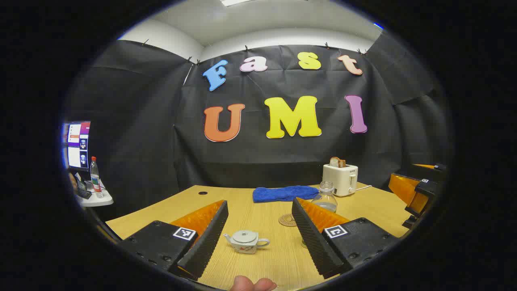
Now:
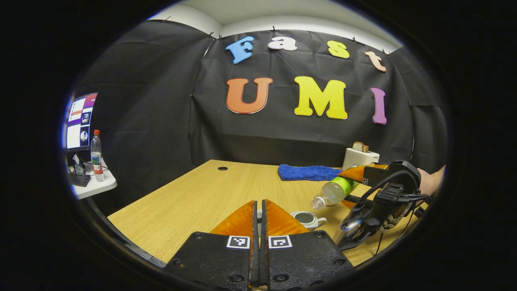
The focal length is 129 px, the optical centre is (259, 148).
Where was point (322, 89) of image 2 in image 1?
[292, 109]
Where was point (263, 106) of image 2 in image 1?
[237, 132]
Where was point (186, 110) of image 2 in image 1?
[170, 140]
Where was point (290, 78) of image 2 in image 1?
[260, 101]
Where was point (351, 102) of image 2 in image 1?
[324, 116]
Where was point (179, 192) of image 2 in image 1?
[161, 213]
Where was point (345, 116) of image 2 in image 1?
[318, 132]
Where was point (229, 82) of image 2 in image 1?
[206, 111]
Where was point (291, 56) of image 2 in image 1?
[262, 77]
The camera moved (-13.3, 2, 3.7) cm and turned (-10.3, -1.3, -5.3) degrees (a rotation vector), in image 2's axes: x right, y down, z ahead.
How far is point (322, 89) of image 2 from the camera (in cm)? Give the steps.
Match in image 1: (292, 109)
Lens distortion: too large to triangulate
Estimated depth ≈ 66.6 cm
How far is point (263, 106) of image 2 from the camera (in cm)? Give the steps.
Match in image 1: (237, 132)
Lens distortion: too large to triangulate
Estimated depth ≈ 75.9 cm
